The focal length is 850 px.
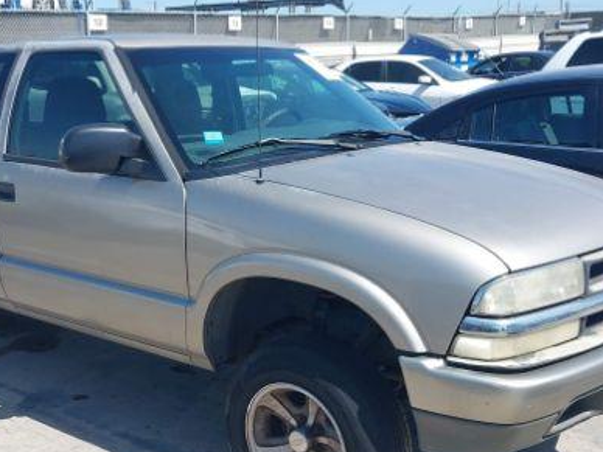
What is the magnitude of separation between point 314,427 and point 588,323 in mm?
1060

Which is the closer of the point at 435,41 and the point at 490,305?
the point at 490,305

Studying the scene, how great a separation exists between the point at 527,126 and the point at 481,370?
4.10 metres

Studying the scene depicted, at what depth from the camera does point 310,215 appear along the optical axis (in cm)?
315

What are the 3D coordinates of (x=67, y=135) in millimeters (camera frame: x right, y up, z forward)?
(-992, 383, 3572)

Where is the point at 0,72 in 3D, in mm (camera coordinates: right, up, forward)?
(-1602, 822, 4477)

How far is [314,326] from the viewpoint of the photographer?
3390mm

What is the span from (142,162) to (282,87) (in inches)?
38.8

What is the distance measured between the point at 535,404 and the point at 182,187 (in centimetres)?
161

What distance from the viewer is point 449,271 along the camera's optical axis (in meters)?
2.83

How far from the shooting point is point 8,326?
583 centimetres

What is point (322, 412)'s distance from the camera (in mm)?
3191

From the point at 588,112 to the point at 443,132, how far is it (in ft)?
3.60

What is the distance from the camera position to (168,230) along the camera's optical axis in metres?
3.53

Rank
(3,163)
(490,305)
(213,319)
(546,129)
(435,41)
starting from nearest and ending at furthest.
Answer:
(490,305) → (213,319) → (3,163) → (546,129) → (435,41)

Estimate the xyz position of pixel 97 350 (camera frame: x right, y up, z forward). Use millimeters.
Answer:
(-1307, -795, 5343)

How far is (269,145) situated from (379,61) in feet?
44.4

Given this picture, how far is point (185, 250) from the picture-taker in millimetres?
3486

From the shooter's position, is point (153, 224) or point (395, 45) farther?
point (395, 45)

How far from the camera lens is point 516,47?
3143 cm

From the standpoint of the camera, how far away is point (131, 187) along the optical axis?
3.68m

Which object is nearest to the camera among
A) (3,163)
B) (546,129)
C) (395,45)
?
(3,163)

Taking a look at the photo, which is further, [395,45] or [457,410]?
[395,45]
